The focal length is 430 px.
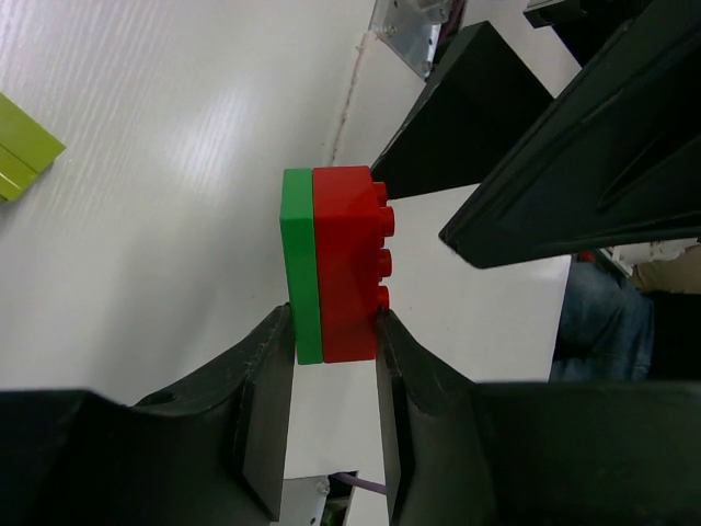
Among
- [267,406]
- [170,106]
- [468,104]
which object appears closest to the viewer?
[267,406]

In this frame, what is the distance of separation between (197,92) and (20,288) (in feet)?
0.532

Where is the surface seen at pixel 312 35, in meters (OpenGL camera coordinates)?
(-0.035, 0.189, -0.354)

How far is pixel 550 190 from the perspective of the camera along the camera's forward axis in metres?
0.097

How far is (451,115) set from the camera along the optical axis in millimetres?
168

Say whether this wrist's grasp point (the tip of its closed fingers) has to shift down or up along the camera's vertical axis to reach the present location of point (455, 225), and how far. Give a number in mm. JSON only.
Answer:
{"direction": "up", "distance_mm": 27}

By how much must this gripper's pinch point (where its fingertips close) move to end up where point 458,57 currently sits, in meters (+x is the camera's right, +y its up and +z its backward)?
(0.046, 0.096, -0.012)

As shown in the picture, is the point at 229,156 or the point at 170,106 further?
the point at 229,156

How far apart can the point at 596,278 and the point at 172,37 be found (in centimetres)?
89.5

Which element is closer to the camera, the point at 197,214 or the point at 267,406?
the point at 267,406

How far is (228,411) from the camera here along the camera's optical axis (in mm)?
63

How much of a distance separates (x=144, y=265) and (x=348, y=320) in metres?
0.190

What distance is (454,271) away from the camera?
20.59 inches

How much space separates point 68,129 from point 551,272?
71.3 cm

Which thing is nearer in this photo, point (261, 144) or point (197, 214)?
point (197, 214)

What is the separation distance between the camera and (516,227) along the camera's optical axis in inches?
3.93

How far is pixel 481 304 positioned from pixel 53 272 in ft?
1.580

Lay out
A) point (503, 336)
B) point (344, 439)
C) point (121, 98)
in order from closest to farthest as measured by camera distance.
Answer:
point (121, 98) < point (344, 439) < point (503, 336)

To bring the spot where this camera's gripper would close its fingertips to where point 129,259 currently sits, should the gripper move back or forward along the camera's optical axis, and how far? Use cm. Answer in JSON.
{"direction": "forward", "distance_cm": 12.2}

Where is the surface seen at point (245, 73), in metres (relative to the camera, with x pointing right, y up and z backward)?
(-0.080, 0.140, -0.316)

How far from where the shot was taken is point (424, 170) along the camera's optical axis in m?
0.174

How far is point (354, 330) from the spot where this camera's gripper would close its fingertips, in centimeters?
0.8

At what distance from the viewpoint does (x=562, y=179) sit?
0.317ft

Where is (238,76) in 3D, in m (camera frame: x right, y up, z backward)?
(-0.085, 0.137, -0.312)

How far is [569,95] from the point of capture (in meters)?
0.093

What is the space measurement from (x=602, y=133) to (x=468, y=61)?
8.5 centimetres

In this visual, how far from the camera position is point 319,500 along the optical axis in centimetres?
37.7
